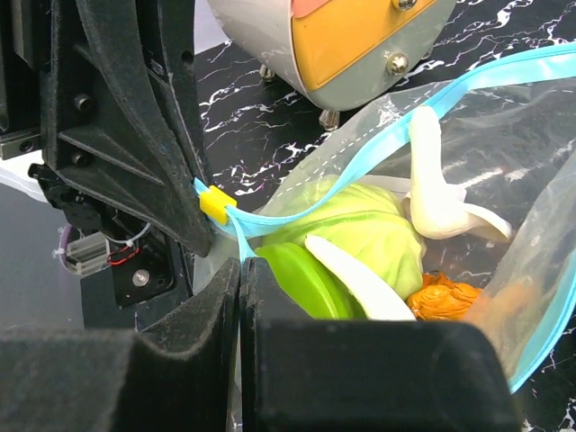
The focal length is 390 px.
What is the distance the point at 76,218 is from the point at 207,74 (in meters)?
0.308

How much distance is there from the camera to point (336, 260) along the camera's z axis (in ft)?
0.583

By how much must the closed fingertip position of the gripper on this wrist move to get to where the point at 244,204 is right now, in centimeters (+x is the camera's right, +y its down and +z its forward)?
(-3.3, -3.2, 30.0)

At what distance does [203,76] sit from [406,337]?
0.588 metres

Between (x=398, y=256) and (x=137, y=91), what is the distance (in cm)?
15.0

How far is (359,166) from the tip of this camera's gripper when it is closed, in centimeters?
8.4

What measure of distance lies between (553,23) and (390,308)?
50.2cm

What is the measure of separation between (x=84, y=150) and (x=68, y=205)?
0.198m

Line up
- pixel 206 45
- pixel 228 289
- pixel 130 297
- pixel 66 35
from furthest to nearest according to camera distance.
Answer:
1. pixel 206 45
2. pixel 130 297
3. pixel 66 35
4. pixel 228 289

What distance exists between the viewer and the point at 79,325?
413 millimetres

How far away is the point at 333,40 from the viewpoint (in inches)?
13.76

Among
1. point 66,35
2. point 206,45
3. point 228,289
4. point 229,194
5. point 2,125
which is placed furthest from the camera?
point 206,45

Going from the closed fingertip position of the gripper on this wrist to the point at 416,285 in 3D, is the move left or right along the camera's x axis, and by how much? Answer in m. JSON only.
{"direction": "right", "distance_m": 0.087}

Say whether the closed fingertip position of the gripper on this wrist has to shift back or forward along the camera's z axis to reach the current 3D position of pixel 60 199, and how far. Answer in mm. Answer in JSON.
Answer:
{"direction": "forward", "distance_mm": 192}

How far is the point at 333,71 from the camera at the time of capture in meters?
0.378

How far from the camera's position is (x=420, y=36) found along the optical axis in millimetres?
432

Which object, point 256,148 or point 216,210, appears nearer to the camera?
point 216,210

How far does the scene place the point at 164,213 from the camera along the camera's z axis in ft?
0.559

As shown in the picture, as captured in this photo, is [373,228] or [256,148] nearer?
[373,228]

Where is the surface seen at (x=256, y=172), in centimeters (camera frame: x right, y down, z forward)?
(-3.8, -5.2, 46.7)

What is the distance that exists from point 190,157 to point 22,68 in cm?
7.2

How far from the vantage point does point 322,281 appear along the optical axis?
6.96 inches

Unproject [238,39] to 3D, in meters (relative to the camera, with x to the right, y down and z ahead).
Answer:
(-0.054, -0.193, 0.425)

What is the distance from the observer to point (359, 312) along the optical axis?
183 mm

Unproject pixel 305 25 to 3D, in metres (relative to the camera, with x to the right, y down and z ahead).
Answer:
(0.014, -0.156, 0.323)

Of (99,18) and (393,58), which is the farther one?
(393,58)

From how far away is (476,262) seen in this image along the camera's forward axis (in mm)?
371
